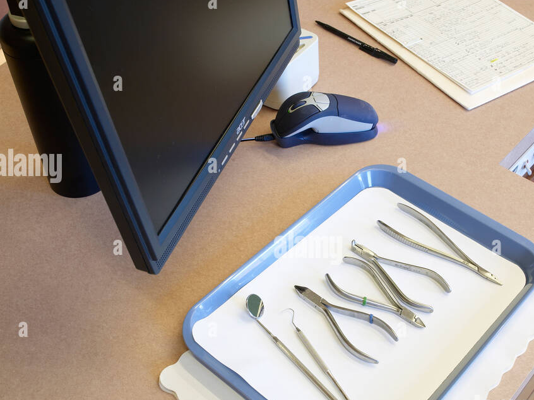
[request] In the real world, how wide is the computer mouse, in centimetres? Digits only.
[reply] 5.8
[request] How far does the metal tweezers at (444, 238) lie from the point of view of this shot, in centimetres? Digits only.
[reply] 96.0
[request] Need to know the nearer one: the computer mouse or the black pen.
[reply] computer mouse
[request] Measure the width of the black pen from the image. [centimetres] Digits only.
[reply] 0.9
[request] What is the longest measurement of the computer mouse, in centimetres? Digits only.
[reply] 12.1
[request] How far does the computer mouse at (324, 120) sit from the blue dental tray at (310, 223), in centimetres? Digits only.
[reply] 13.9
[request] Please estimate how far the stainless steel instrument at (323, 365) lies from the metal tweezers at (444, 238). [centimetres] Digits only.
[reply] 20.5
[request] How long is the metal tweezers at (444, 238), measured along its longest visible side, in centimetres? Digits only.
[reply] 14.2
